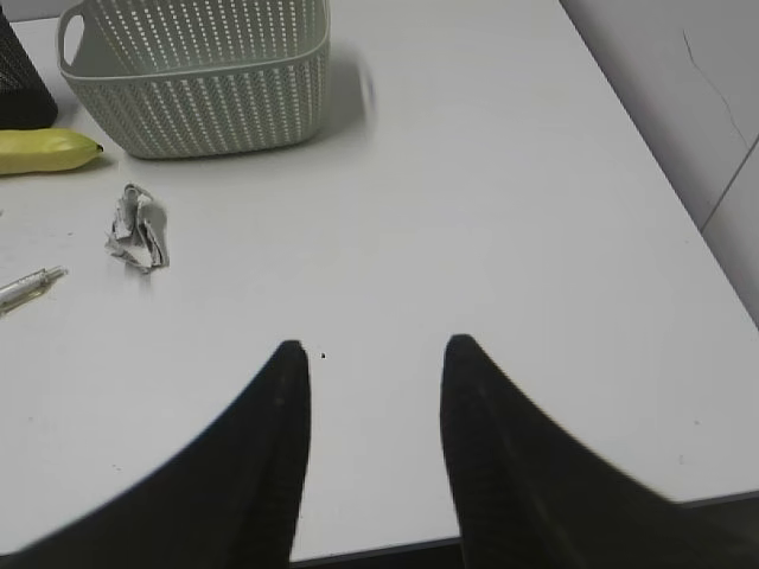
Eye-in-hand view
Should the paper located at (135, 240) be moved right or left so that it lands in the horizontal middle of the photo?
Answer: right
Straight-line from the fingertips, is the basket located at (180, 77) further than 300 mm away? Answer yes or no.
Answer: yes
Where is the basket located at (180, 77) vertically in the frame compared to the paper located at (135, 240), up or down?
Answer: up
